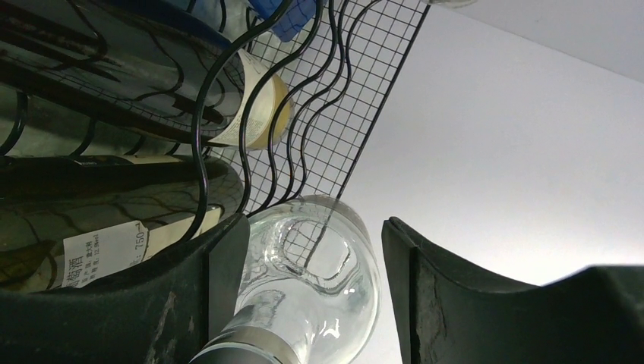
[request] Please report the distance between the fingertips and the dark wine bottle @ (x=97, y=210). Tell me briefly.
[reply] That's about 0.098 m.
